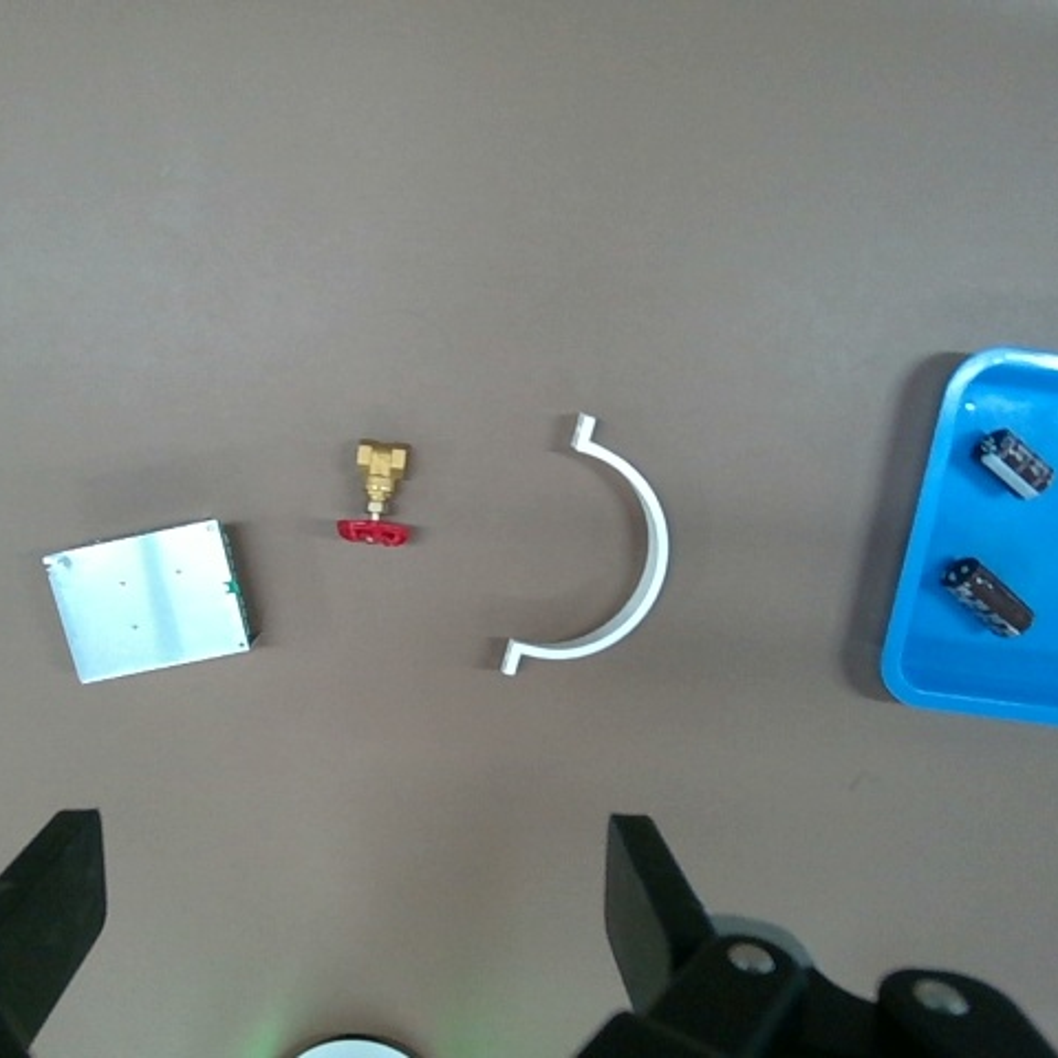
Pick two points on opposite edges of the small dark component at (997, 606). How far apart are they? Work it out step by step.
Physical span ≈ 7.1 cm
Endpoints: (951, 564), (1024, 631)
Span in pixels = sqrt((1024 - 951)^2 + (631 - 564)^2) = 99 px
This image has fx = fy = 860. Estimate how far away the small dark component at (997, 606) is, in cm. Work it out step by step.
Distance from the camera = focal length * physical span / span in pixels = 860 * 7.1 / 99 = 61.7 cm
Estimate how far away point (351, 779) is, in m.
0.676
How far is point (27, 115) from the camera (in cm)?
59.1
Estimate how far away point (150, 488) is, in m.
0.637
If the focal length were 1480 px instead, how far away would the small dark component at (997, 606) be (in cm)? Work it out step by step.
Distance from the camera = focal length * physical span / span in pixels = 1480 * 7.1 / 99 = 106.1 cm
